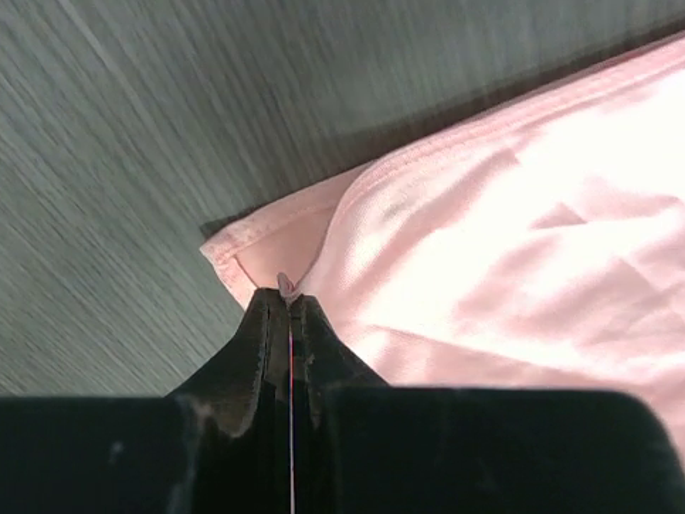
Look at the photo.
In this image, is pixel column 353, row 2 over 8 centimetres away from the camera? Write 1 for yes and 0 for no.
1

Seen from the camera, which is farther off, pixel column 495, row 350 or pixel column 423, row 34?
Pixel column 495, row 350.

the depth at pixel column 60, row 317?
Around 17.9 centimetres.

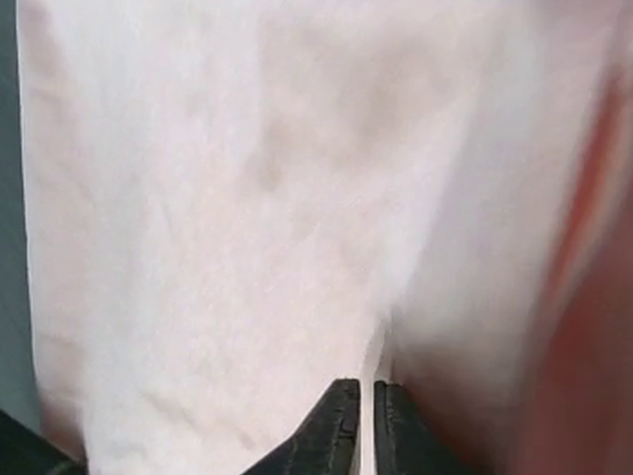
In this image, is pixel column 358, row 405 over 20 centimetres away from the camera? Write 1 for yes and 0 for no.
0

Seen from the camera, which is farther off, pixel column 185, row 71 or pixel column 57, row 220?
Pixel column 57, row 220.

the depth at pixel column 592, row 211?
Around 11.0 centimetres.

